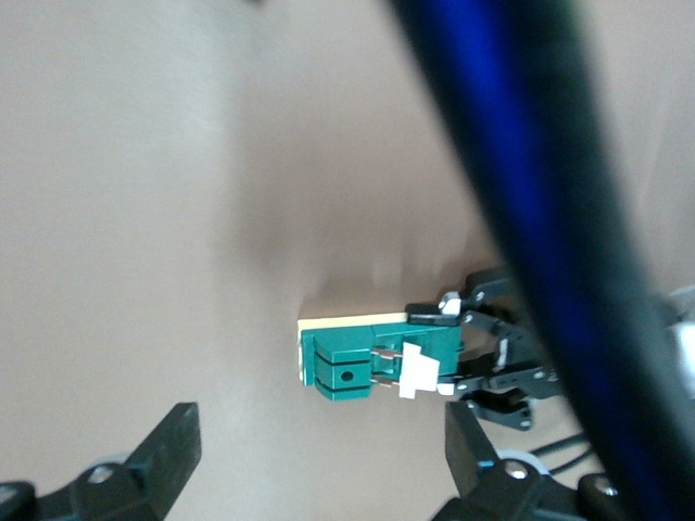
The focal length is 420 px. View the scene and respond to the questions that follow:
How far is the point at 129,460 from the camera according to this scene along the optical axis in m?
0.115

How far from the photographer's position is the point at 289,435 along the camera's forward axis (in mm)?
351

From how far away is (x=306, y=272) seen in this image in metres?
0.305

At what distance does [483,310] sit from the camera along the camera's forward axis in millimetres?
311

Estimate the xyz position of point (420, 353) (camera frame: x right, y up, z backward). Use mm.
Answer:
(52, -67, -310)

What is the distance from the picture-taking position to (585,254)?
144 mm

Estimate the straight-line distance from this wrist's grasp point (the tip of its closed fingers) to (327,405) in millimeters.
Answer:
192

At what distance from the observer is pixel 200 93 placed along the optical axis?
10.03 inches

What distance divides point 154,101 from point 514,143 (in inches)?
8.59

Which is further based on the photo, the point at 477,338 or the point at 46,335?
the point at 477,338

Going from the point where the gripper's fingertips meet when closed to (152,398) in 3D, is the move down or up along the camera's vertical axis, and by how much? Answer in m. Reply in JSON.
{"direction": "down", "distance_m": 0.045}

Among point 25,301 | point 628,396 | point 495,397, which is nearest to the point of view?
point 628,396

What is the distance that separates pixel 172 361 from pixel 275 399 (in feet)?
0.279

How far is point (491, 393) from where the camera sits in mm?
340

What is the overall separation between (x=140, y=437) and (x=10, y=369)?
10.3 centimetres

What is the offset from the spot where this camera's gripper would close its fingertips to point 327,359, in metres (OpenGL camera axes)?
(-0.005, -0.007, -0.123)

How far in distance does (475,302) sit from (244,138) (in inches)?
7.63

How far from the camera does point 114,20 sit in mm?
235

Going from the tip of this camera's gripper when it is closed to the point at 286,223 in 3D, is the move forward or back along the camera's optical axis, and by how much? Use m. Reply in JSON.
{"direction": "forward", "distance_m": 0.126}

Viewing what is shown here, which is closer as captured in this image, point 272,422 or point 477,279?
point 477,279

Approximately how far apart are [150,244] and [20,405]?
0.520ft

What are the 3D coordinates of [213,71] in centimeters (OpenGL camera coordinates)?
(-8.3, 11.5, -25.2)

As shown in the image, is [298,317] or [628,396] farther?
[298,317]

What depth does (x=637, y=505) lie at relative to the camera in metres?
0.104

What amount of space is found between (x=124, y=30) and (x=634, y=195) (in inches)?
14.70

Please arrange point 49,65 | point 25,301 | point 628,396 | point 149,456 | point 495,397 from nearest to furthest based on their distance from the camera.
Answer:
point 149,456 < point 628,396 < point 49,65 < point 25,301 < point 495,397

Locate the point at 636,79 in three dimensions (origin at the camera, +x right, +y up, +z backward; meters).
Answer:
(0.205, 0.130, -0.297)
